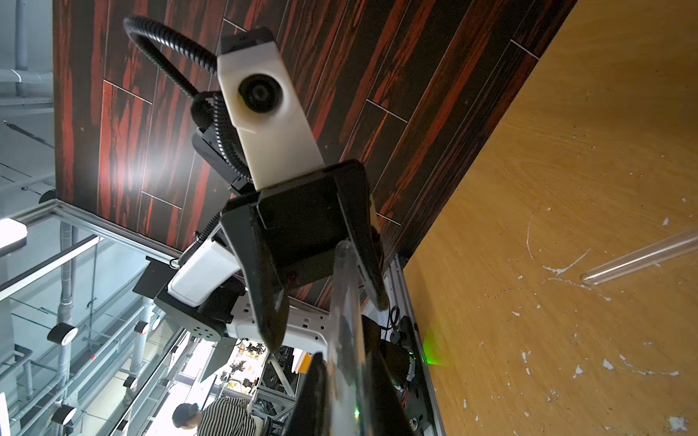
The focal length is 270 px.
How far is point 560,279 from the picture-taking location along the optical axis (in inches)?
12.21

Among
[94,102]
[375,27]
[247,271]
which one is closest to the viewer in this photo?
[247,271]

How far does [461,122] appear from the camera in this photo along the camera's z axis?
62.9 cm

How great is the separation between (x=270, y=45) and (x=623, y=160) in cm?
38.0

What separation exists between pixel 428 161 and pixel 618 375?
50.9cm

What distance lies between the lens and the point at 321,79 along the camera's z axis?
0.603 meters

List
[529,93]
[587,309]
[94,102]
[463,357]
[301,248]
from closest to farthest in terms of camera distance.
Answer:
[301,248] → [587,309] → [463,357] → [529,93] → [94,102]

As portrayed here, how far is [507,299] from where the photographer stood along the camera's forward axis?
1.209 ft

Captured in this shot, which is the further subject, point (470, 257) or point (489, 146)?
point (489, 146)

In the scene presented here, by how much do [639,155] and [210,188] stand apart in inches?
32.31

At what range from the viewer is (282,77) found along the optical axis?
5.39 inches

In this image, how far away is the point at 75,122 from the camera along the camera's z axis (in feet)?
2.189

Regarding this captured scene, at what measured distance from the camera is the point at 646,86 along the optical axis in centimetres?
30.6

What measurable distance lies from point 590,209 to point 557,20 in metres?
0.450

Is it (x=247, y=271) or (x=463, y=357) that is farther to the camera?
(x=463, y=357)

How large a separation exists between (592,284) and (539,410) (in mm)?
133

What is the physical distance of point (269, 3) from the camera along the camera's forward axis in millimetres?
546

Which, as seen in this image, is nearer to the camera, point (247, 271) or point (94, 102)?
point (247, 271)

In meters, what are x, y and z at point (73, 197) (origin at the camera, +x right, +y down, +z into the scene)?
(-0.818, -0.056, 0.760)

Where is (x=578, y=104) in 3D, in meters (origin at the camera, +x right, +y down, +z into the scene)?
(0.326, -0.151, 0.384)

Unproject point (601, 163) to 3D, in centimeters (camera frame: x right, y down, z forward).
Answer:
(29.6, -6.0, 31.9)

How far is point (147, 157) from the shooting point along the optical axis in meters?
0.698

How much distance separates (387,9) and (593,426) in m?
0.659
